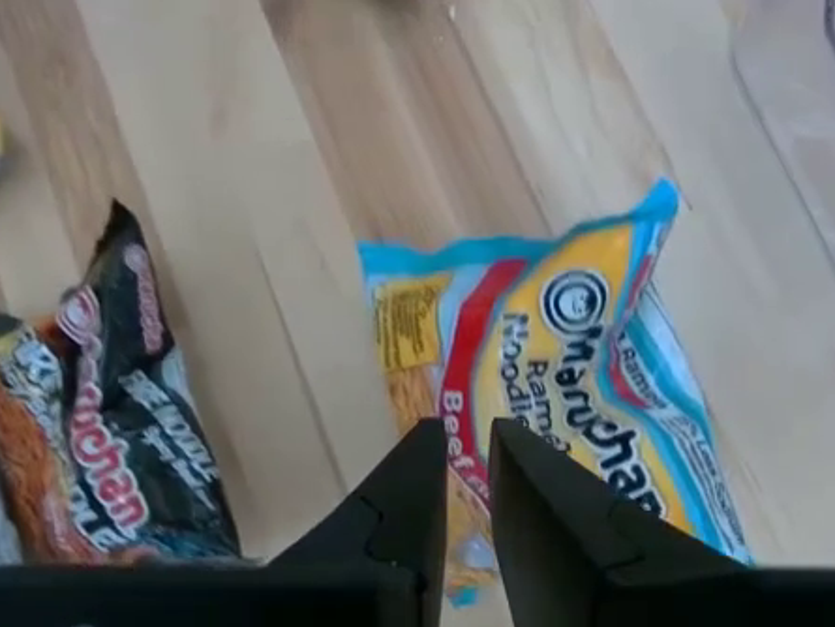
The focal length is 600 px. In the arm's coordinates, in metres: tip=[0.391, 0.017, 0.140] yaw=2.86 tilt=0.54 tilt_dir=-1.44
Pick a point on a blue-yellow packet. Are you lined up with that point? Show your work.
Blue-yellow packet: pixel (573, 397)
Going straight down, the gripper lands at: (514, 432)
Gap right in the picture ≈ 0.022 m
Gap up in the picture ≈ 0.013 m
Picture right, in the arm's axes = (cos(yaw), sin(yaw)) = (cos(2.86), sin(2.86)) = (-0.961, 0.278)
Picture up, in the arm's axes = (-sin(yaw), cos(yaw)) = (-0.278, -0.961)
Move = gap right × picture right + gap up × picture up = 0.022 × (-0.961, 0.278) + 0.013 × (-0.278, -0.961) = (-0.025, -0.006) m
New position = tip + move = (0.391, 0.017) + (-0.025, -0.006) = (0.366, 0.011) m
Distance to move = √((-0.025)² + (-0.006)²) = 0.026 m
Lined up (within 0.02 m)? 0.026 ≥ 0.02, so no
